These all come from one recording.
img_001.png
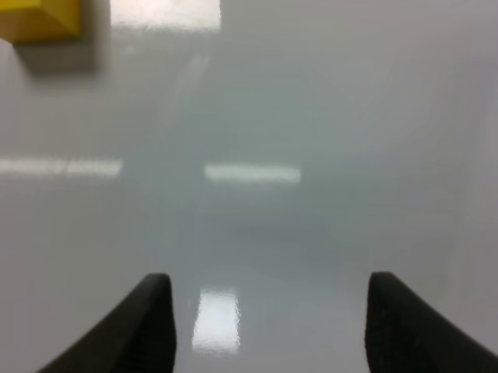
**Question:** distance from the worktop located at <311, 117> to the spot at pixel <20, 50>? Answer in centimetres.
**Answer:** 23

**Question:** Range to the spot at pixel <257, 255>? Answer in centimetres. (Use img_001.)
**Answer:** 35

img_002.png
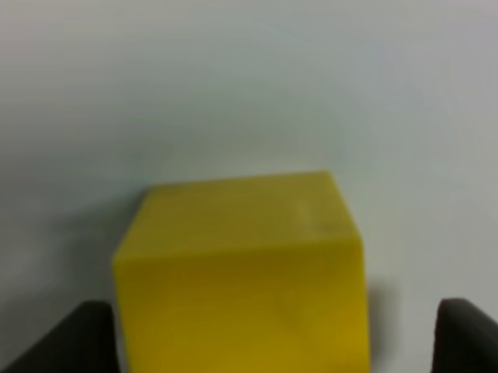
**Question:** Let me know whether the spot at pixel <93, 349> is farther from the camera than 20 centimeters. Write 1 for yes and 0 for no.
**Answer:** 0

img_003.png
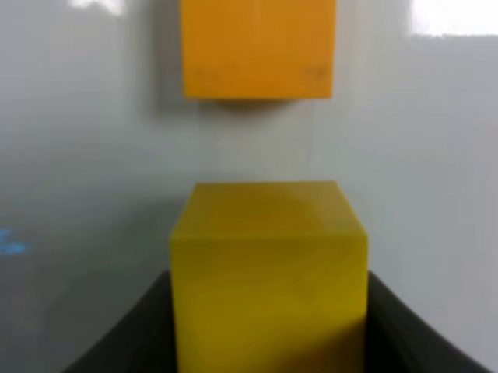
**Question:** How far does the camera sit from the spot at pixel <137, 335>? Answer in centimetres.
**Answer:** 11

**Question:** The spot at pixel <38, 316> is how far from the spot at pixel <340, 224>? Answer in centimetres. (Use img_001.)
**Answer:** 23

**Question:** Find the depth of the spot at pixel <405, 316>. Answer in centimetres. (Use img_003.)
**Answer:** 12

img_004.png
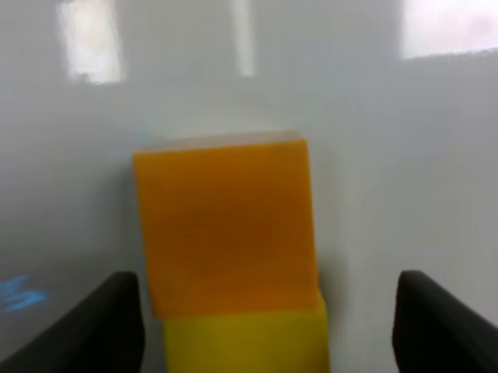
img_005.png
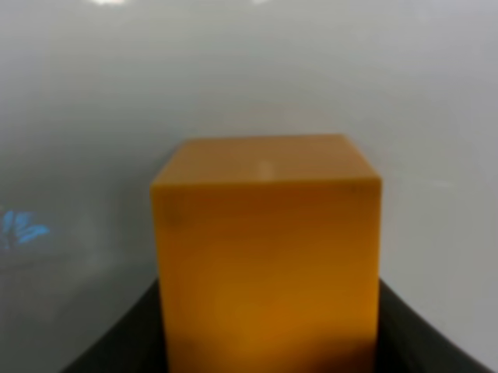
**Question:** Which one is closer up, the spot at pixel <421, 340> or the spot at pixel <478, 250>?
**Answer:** spot at pixel <421, 340>

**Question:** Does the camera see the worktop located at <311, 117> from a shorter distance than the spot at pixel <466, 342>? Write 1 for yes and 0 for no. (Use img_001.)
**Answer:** 0

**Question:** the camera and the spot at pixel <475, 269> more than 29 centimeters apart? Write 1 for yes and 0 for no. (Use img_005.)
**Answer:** 0

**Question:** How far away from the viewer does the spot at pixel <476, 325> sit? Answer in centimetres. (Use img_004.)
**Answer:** 9

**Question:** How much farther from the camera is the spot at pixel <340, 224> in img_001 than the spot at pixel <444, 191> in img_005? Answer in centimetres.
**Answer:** 20

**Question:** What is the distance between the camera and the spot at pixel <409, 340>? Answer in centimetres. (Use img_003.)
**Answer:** 11

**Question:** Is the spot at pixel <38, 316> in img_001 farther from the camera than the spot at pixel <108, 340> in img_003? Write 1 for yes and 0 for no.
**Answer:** 1

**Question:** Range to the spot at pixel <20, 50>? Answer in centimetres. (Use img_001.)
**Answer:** 36

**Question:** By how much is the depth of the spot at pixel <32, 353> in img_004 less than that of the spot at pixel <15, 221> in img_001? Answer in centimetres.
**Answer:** 27

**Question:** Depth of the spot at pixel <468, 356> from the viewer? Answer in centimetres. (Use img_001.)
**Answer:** 9

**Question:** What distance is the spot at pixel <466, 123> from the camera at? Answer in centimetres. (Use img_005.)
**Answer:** 16

